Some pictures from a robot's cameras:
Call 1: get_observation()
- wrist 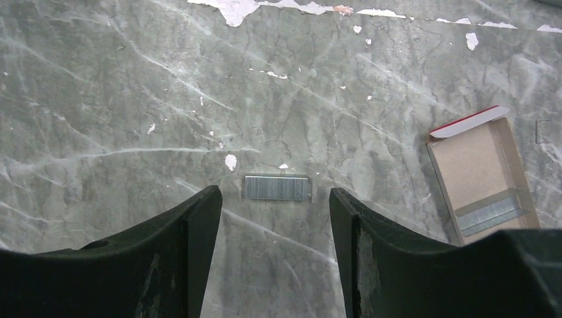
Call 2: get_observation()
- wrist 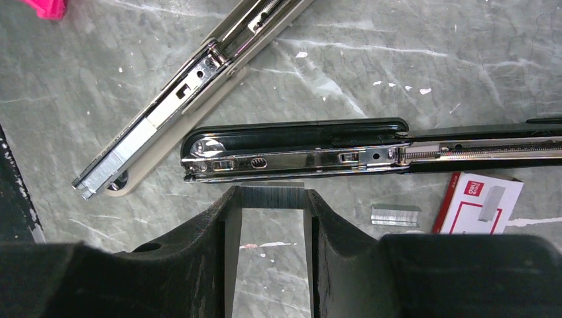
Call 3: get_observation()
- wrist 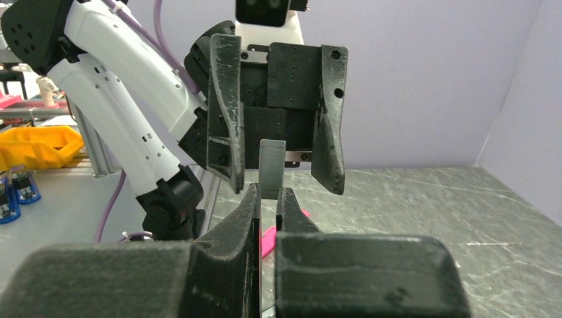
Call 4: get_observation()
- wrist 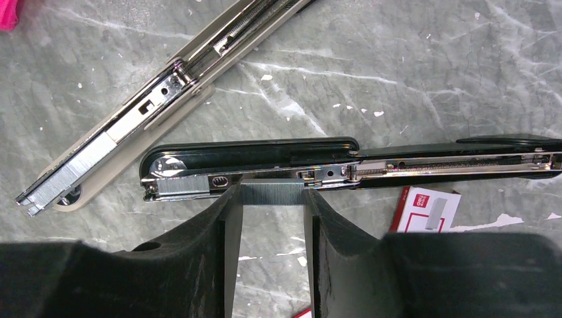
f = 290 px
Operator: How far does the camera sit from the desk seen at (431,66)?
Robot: Approximately 7.8 in.
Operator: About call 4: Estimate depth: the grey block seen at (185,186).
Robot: Approximately 7.3 in.
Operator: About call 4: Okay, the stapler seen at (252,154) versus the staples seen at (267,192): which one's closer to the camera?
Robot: Should be the staples.
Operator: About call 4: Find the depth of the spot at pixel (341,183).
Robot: It's roughly 7.3 in from the lens.
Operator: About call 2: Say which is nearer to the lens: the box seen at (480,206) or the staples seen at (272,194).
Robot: The nearer one is the staples.
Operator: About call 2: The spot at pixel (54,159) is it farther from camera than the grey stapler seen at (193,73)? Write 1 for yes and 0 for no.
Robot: 1
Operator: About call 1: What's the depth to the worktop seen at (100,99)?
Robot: 6.1 in or so.
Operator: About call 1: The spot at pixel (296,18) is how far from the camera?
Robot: About 5.9 in from the camera.
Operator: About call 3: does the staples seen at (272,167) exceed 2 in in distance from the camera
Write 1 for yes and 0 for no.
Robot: 1
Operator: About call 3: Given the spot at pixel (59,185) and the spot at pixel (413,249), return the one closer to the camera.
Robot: The closer one is the spot at pixel (413,249).
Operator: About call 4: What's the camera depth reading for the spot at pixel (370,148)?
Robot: Approximately 8.3 in.
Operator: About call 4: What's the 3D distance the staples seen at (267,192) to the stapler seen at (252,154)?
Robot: Around 2.1 in.
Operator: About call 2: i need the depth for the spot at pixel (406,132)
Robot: Roughly 6.6 in.
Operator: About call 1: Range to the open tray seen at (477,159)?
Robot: 6.1 in or so.
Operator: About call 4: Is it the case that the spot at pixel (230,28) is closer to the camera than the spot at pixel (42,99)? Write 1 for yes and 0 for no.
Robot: 1
